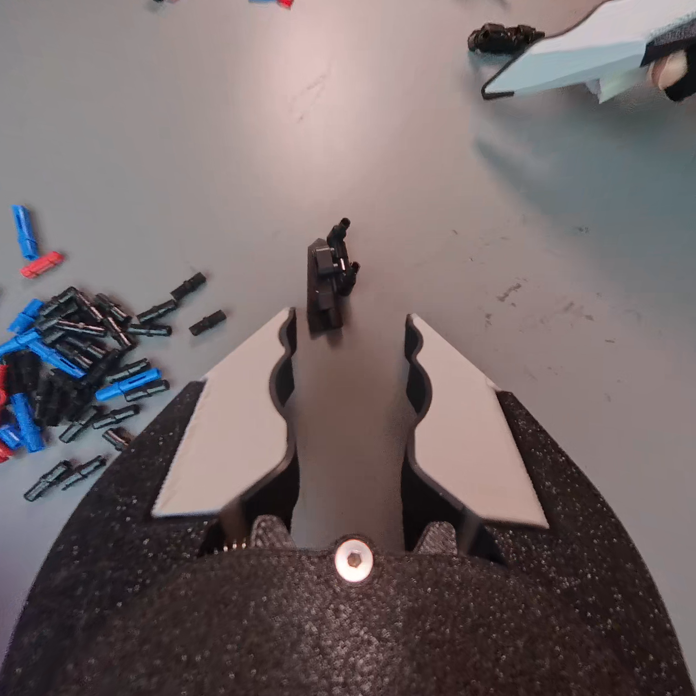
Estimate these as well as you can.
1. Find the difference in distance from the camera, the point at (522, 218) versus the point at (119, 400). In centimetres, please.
4.3 centimeters.
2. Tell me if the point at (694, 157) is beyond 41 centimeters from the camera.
No.
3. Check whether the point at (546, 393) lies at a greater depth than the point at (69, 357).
Yes.
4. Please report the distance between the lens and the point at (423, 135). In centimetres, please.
18.3 centimeters.
